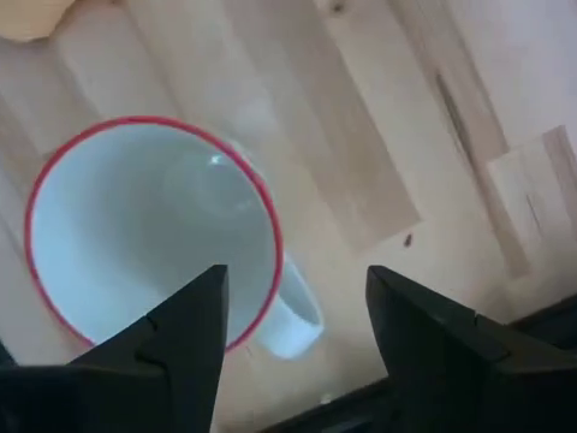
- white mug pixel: (155, 229)
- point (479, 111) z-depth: 0.213 meters
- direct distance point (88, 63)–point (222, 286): 0.179 meters
